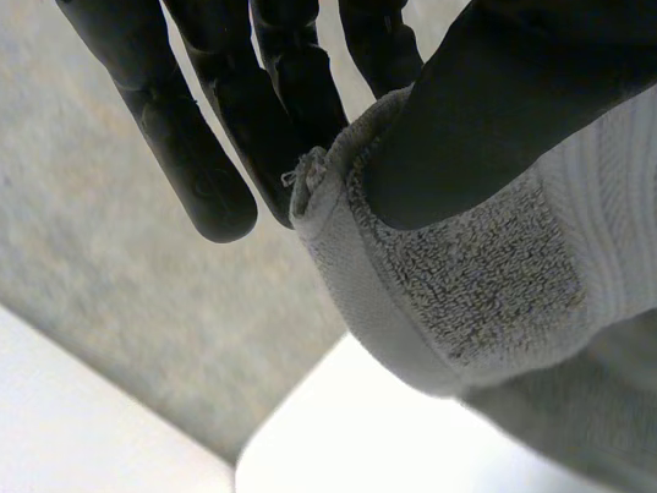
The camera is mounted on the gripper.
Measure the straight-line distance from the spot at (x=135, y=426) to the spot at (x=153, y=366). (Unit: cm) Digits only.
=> 8.4
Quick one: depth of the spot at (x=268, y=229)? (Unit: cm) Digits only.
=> 68.3
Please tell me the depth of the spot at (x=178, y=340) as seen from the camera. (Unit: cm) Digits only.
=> 68.3
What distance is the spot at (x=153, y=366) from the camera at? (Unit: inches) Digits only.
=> 26.8
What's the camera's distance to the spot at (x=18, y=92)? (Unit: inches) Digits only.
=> 22.9
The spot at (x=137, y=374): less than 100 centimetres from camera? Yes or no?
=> Yes
